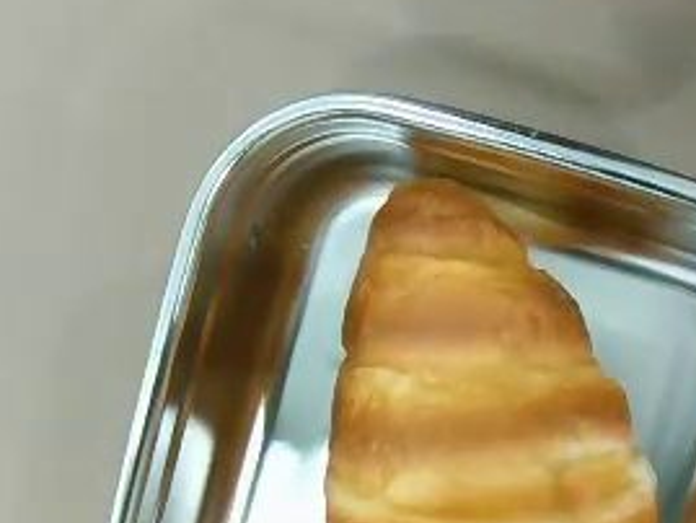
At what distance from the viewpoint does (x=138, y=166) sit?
0.223 meters

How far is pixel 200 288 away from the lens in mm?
169

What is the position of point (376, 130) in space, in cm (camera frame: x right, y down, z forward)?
(0.5, -2.3, 16.3)

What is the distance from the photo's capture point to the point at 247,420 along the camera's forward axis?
0.690ft

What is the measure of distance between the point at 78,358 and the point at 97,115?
2.39 inches

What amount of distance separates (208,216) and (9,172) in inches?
3.67

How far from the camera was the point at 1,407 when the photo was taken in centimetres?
23.4

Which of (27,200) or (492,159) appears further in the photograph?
(27,200)

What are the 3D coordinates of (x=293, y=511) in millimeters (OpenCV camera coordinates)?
(-13, 58, 214)

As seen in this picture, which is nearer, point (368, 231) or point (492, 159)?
point (492, 159)

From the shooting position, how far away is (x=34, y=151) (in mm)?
227

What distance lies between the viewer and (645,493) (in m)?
0.176

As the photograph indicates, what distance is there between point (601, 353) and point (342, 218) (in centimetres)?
6.5

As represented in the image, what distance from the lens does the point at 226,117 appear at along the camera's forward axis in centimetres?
21.8

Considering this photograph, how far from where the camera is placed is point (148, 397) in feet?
0.539

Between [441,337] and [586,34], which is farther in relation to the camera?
[586,34]

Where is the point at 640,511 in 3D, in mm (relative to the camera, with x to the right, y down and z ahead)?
(58, 49, 175)

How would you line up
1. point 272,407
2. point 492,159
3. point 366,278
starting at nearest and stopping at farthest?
point 492,159 < point 366,278 < point 272,407

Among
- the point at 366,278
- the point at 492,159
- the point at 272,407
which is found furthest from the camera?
the point at 272,407

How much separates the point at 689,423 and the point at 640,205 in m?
0.064

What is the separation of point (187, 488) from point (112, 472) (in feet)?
0.161

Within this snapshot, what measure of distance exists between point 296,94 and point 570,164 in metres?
0.082

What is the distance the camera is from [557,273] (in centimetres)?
20.3
